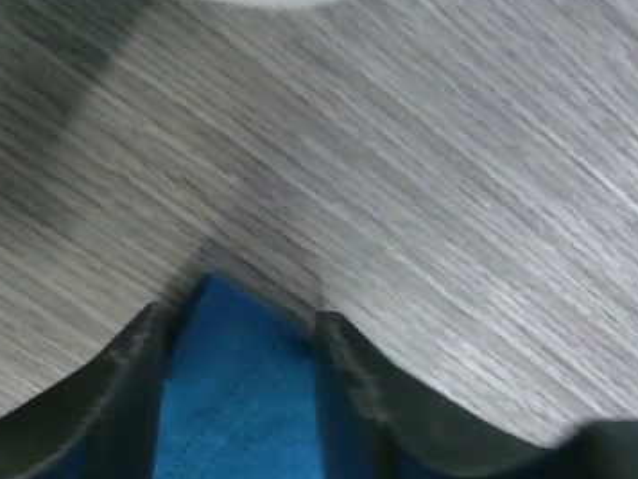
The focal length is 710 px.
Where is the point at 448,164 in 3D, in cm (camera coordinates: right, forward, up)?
(2.7, 15.3, 1.6)

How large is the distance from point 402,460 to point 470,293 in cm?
9.2

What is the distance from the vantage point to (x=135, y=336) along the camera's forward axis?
0.406ft

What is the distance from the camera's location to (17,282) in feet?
0.467

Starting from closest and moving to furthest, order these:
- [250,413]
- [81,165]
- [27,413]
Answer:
[27,413] → [81,165] → [250,413]

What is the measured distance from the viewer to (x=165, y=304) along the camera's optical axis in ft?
0.491

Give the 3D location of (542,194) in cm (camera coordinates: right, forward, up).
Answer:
(4.9, 15.9, 1.0)

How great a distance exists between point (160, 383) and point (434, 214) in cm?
6.8

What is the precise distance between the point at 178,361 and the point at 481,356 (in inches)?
2.76

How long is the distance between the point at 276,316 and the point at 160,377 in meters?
0.031

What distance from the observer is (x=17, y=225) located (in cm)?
13.9

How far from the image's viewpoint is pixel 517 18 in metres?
0.146

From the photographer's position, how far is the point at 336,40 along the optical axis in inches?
5.54

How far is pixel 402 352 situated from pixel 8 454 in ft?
0.346

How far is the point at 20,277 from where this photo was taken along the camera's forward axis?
0.142 meters

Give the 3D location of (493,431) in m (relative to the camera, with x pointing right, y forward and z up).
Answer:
(0.021, 0.086, -0.023)

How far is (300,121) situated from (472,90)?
1.44 inches

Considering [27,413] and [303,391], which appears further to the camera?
[303,391]

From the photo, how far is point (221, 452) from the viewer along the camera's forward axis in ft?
0.532

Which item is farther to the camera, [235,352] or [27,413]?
[235,352]

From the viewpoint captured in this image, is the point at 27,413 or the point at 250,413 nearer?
the point at 27,413

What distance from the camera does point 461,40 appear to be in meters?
0.146

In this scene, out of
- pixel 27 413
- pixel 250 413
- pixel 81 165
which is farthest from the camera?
pixel 250 413
